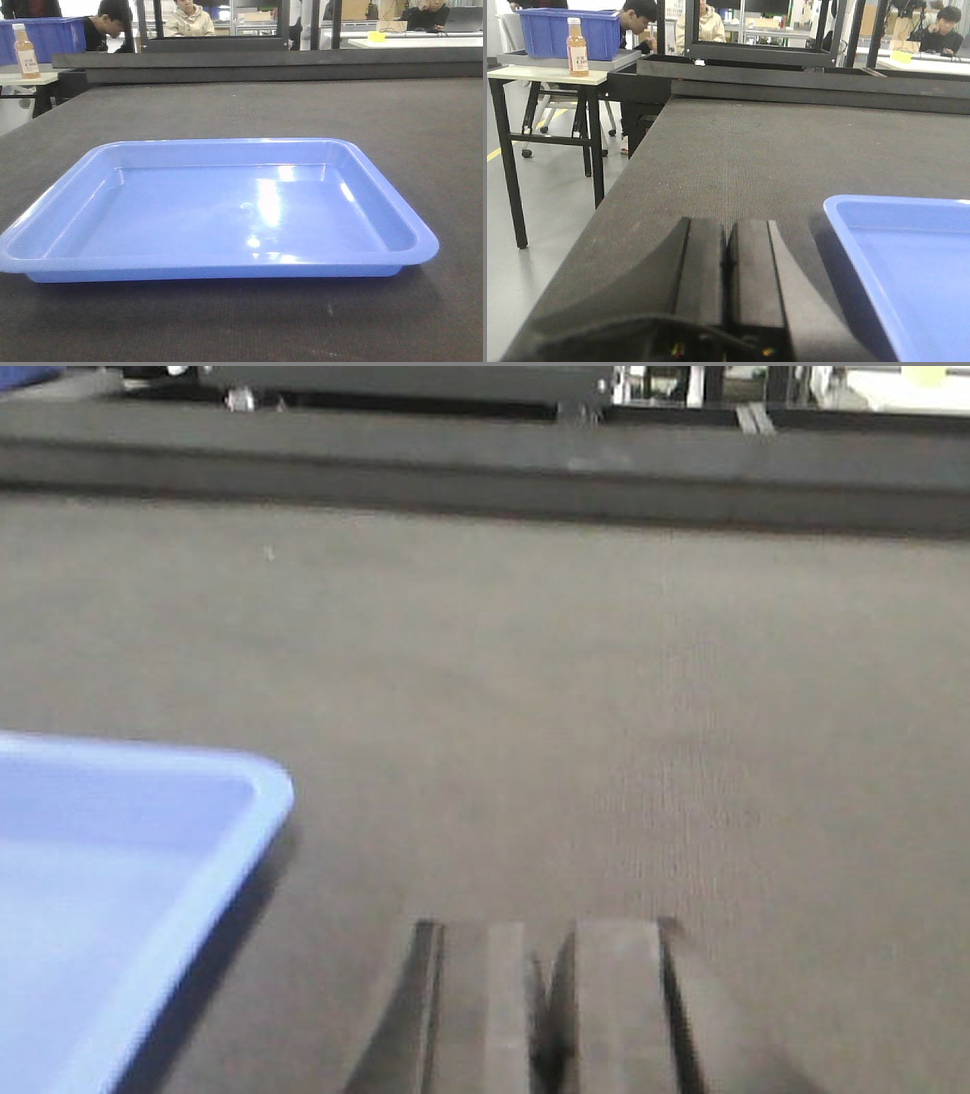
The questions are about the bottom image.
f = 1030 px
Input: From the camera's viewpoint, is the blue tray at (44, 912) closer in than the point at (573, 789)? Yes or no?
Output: Yes
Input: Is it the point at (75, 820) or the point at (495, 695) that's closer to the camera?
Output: point at (75, 820)
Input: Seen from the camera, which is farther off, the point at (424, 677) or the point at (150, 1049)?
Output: point at (424, 677)
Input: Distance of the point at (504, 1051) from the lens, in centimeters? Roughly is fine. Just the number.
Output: 9
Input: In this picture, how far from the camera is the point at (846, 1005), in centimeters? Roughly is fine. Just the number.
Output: 35
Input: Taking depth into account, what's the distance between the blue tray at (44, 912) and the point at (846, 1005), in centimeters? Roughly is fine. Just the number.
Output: 29
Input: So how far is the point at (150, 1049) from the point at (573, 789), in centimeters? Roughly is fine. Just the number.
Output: 23
